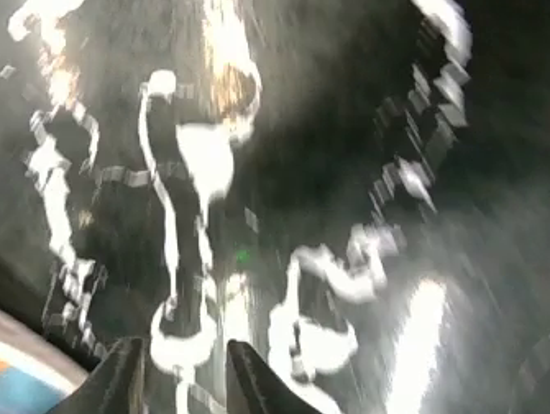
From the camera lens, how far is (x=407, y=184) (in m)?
0.139

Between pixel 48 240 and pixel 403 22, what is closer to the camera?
pixel 403 22

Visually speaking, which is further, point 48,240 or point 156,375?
point 156,375

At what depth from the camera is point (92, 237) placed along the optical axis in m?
0.180

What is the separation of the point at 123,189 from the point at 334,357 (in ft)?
0.240

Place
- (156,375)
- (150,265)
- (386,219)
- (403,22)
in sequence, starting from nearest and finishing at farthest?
1. (403,22)
2. (386,219)
3. (150,265)
4. (156,375)

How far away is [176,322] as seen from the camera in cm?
19.0

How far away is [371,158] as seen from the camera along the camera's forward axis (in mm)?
138

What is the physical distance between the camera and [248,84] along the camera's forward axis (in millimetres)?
137

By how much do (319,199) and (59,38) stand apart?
6.9cm

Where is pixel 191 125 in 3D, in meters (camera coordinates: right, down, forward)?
(-0.019, -0.018, 0.147)

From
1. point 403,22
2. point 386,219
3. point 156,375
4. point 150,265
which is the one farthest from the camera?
point 156,375

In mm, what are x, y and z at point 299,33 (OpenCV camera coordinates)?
(4, -33, 127)

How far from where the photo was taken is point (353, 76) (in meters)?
0.129

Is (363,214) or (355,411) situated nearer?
(363,214)

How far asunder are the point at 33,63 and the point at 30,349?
107 millimetres

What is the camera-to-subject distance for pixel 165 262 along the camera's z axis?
0.176 meters

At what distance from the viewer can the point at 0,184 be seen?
0.585 feet

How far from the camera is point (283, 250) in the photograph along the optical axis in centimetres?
16.0

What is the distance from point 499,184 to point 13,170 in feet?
0.403

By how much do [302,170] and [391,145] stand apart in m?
0.020

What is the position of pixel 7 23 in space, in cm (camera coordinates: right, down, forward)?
(-6.2, -4.2, 14.6)

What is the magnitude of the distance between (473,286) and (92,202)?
9.8 centimetres
